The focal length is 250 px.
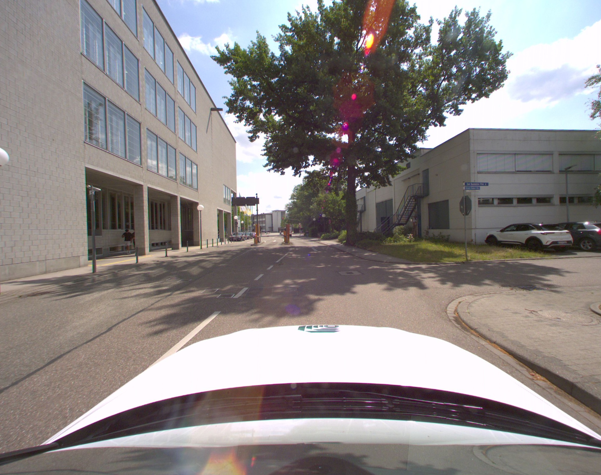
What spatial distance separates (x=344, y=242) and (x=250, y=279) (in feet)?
54.9

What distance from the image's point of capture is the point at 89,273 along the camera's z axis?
1049 centimetres

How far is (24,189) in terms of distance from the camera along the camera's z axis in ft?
32.3

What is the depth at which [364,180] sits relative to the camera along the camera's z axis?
25695mm

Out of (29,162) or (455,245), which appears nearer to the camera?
(29,162)

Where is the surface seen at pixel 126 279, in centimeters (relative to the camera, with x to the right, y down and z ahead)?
(-598, 141, 911)

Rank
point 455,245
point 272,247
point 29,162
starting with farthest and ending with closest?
point 272,247, point 455,245, point 29,162

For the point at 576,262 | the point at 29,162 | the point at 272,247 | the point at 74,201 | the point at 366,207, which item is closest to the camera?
the point at 576,262

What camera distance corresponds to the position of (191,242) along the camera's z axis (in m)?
33.1

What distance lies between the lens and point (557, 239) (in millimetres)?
11608

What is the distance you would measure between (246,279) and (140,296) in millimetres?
2689

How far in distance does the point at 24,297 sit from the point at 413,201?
25878 mm

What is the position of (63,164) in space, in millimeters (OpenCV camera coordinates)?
(-10252, -3156, 11463)

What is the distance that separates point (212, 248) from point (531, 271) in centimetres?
2278

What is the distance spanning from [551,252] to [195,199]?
94.0ft

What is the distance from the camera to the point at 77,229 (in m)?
12.2

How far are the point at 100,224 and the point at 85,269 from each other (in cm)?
700

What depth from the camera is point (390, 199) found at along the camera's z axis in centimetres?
3007

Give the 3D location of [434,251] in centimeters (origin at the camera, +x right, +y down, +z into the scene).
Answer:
(689, 73, 1251)

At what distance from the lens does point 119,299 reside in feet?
19.9

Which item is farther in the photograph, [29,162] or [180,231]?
[180,231]

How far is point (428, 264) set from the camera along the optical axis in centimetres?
964

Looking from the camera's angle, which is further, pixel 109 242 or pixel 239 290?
pixel 109 242
